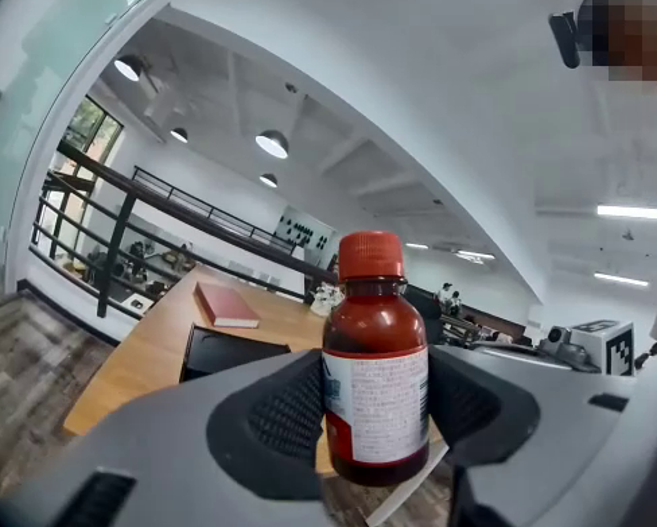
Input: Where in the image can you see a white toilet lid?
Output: Not in the image.
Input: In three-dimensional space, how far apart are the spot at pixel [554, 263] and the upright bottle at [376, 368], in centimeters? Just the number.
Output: 655
